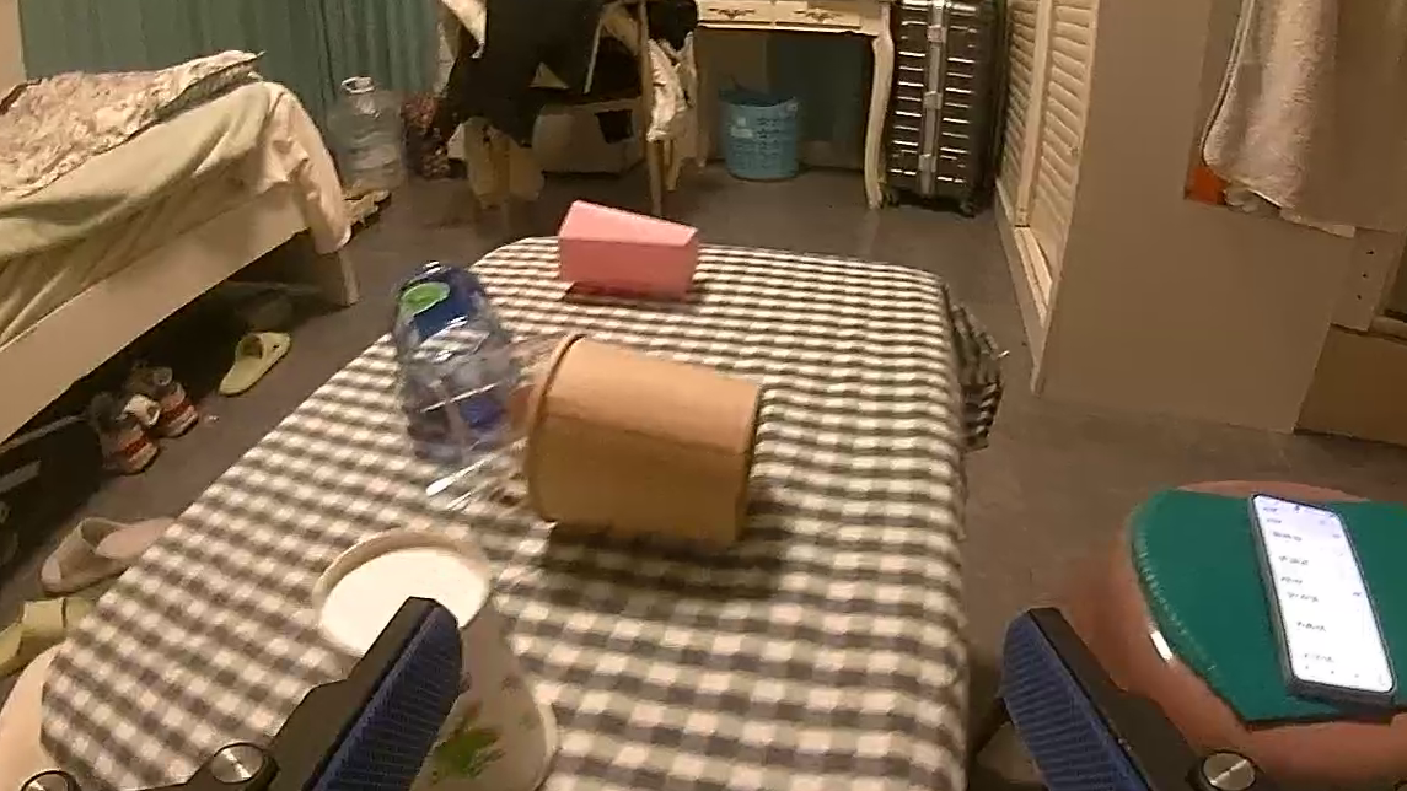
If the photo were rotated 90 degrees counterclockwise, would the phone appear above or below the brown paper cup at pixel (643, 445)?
Above.
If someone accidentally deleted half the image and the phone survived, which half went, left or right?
Left.
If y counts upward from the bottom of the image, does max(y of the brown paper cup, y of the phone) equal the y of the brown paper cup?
Yes.
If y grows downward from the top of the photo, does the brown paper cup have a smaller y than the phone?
Yes.
